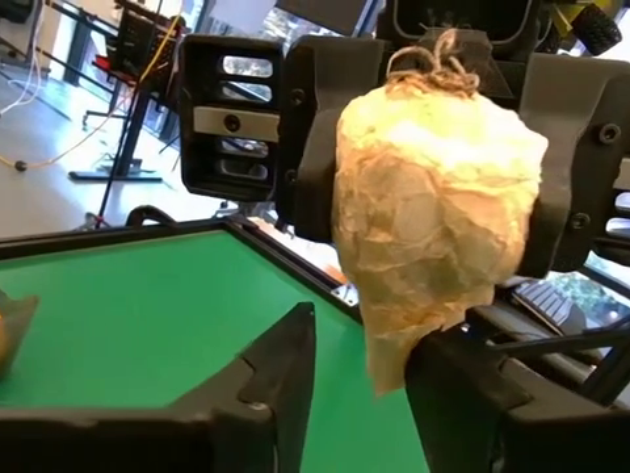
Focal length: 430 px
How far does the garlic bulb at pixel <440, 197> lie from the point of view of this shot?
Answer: 0.077 m.
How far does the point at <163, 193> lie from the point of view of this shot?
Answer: 2.973 m.
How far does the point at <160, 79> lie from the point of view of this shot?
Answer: 2.379 m.
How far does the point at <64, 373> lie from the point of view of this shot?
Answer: 0.418 m.
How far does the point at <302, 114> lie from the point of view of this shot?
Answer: 0.138 m.
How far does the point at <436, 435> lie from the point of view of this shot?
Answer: 0.087 m.
